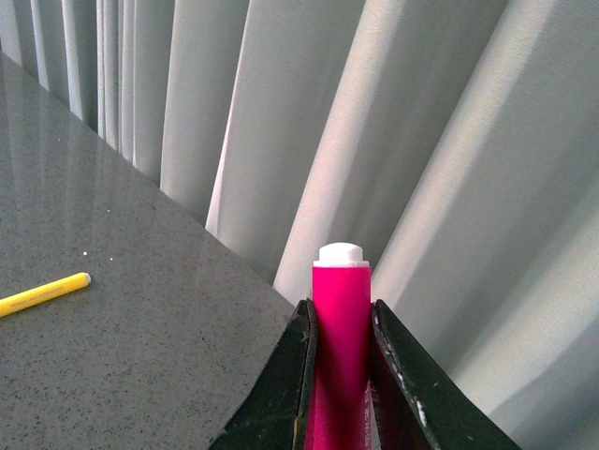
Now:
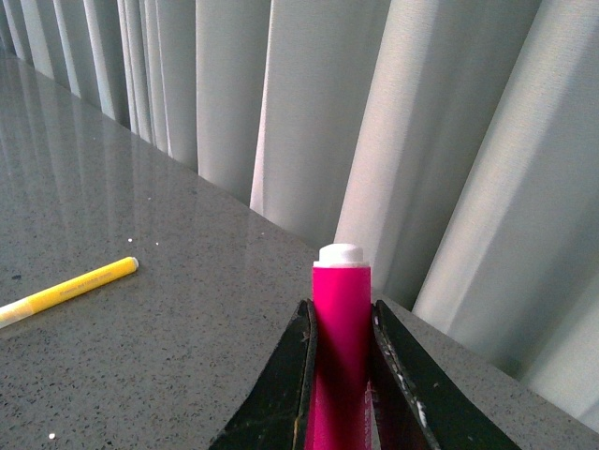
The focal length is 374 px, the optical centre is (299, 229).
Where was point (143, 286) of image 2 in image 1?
[93, 301]
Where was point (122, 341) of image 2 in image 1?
[67, 355]
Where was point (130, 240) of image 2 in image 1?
[85, 253]
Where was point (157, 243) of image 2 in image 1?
[111, 258]
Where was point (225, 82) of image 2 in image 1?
[191, 112]
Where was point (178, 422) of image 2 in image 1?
[111, 434]
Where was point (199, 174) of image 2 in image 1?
[161, 189]
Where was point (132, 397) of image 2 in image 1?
[71, 409]
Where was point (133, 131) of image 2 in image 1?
[100, 136]
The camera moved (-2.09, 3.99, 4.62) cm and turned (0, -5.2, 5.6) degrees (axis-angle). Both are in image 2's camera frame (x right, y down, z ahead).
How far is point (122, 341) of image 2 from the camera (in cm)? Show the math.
Match in image 1: (67, 355)
Lens distortion: small
With the camera's turn undone = (67, 355) rotated by (0, 5.2, -5.6) degrees = (124, 368)
Disparity in y = 368 - 341 = 27 px
Pixels from centre = 368 - 229 = 139 px
Depth = (focal length * move down - pixels from centre * move ahead) / disparity = (374 * 3.99 - 139 * 4.62) / 27 = (1492.26 - 642.18) / 27 = 850.08 / 27 = 31.5 cm
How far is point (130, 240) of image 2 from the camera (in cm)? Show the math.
Match in image 1: (85, 253)
Lens distortion: small
With the camera's turn undone = (85, 253) rotated by (0, 5.2, -5.6) degrees = (131, 270)
Disparity in y = 270 - 240 = 30 px
Pixels from centre = 270 - 229 = 41 px
Depth = (focal length * move down - pixels from centre * move ahead) / disparity = (374 * 3.99 - 41 * 4.62) / 30 = (1492.26 - 189.42) / 30 = 1302.84 / 30 = 43.4 cm
